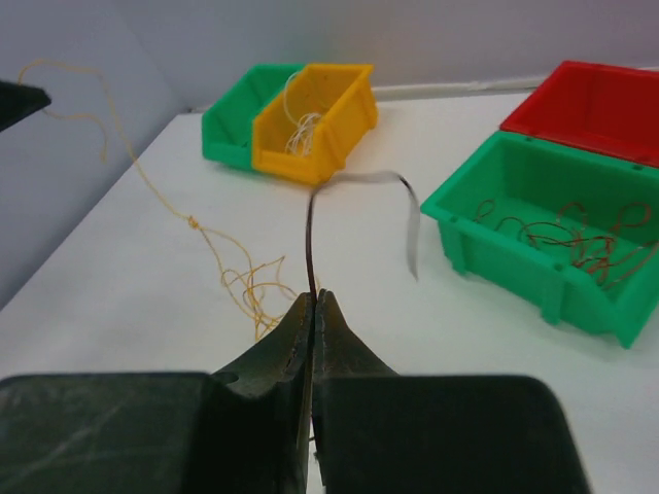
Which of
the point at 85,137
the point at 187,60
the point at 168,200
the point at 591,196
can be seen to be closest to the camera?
the point at 591,196

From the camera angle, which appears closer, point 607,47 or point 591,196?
point 591,196

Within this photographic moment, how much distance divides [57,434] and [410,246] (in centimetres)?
42.0

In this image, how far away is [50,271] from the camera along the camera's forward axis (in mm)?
651

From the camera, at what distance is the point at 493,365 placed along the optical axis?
1.091ft

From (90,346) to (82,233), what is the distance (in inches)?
10.45

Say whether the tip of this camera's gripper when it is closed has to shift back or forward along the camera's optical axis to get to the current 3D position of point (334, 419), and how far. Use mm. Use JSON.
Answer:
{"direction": "back", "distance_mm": 117}

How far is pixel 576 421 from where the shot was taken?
0.289 m

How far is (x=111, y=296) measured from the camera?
1.826ft

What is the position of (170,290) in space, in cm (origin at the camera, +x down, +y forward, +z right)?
(5.3, 52.3, -20.8)

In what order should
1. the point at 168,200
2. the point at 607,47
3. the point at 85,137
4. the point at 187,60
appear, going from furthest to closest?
the point at 187,60, the point at 85,137, the point at 168,200, the point at 607,47

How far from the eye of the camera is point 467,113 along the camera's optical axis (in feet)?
1.779

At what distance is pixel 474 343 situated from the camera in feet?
1.147

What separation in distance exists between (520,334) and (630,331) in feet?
0.259

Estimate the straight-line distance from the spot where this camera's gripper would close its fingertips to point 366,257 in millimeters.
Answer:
303

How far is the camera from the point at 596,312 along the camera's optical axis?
28.6 centimetres

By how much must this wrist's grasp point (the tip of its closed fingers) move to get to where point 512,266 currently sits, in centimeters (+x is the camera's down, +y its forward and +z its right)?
(-0.6, 17.9, 15.1)

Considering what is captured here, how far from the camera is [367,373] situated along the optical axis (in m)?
0.077

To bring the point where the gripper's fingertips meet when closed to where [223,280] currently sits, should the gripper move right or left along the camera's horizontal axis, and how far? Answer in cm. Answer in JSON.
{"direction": "left", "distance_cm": 12.7}

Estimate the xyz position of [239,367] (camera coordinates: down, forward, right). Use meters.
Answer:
(0.024, 0.081, -0.018)

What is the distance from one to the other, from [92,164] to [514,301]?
0.749m

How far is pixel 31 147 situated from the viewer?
66.2 cm

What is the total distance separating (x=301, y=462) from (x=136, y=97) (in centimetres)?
89.9

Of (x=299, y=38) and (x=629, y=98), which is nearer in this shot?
(x=629, y=98)

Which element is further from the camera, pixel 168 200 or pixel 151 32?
pixel 151 32

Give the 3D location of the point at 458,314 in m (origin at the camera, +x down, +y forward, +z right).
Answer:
(0.059, 0.371, 0.116)

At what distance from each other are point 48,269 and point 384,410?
2.553ft
